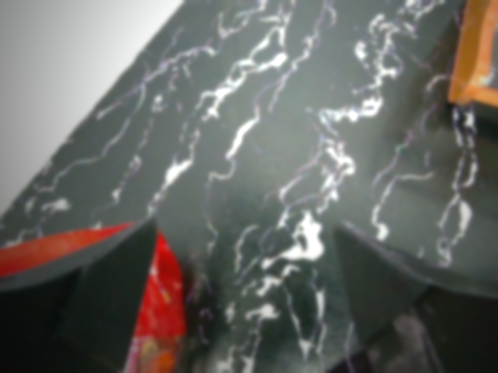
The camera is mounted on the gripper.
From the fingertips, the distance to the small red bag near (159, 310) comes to 2.8 inches.
